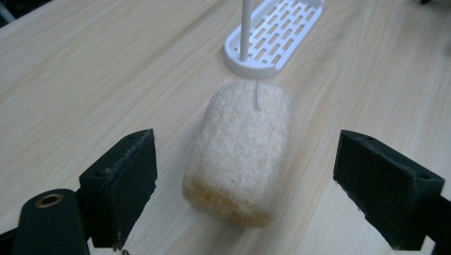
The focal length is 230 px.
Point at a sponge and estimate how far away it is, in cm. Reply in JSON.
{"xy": [235, 162], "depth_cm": 12.5}
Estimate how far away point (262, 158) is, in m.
0.131
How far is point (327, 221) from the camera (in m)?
0.166
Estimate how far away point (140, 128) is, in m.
0.210
